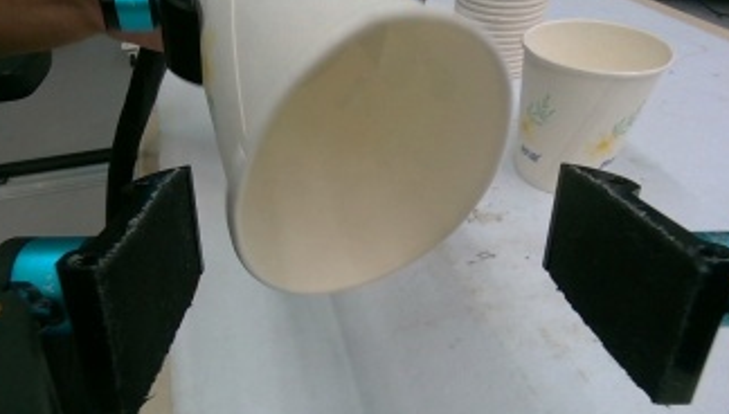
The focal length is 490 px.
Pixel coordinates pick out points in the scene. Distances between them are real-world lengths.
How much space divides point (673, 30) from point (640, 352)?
0.507m

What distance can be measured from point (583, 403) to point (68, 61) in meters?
2.339

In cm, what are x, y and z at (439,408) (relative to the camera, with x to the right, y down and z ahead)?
(3.0, 8.0, 19.5)

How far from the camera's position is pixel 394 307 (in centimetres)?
23.4

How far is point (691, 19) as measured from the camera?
50.4 cm

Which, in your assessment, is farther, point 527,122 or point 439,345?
point 527,122

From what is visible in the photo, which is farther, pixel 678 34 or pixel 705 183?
pixel 678 34

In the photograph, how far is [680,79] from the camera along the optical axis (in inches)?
15.99

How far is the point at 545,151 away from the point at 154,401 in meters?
0.237

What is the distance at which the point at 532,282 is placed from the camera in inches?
9.63

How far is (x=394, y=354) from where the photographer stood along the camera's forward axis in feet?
0.701

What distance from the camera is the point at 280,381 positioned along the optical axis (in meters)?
0.203

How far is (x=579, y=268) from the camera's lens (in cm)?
10.0

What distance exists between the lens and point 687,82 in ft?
1.324

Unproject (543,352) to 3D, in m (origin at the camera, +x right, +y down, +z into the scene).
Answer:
(0.077, 0.063, 0.215)

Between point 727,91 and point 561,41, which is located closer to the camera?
point 561,41

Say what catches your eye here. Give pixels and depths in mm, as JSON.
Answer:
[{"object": "single cup", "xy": [590, 97], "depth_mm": 251}]

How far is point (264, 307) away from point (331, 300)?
3.3 cm
